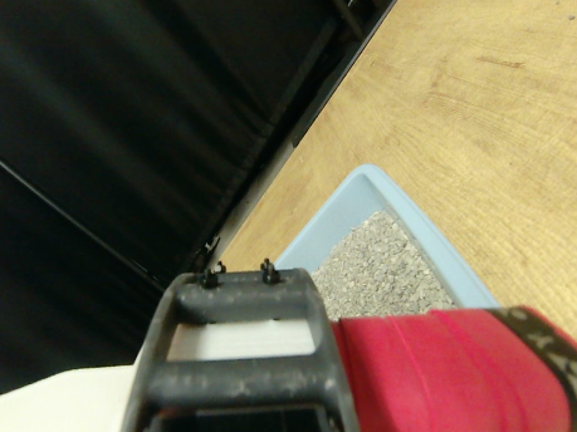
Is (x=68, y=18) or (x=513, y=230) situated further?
(x=68, y=18)

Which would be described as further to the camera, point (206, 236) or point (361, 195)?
point (206, 236)

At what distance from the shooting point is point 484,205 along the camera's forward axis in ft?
0.714

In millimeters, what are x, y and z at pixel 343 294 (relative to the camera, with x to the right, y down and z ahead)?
(38, 53, 268)

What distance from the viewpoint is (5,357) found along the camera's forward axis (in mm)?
538

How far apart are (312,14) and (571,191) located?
21.87 inches

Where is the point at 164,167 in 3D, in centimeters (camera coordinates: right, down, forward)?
(-21.4, -8.5, 63.5)

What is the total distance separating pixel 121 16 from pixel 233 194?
333 mm

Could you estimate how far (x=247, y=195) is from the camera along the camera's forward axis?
684 mm

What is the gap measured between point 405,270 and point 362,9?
53.6 centimetres

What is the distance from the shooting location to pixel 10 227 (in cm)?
54.9

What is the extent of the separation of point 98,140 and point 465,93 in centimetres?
52.8

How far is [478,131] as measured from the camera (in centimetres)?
25.5

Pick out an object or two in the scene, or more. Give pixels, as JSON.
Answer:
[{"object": "tray", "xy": [394, 195]}]

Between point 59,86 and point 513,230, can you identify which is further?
point 59,86

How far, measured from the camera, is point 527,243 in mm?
185

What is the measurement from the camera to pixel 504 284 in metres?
0.184

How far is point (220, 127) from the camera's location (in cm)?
64.6
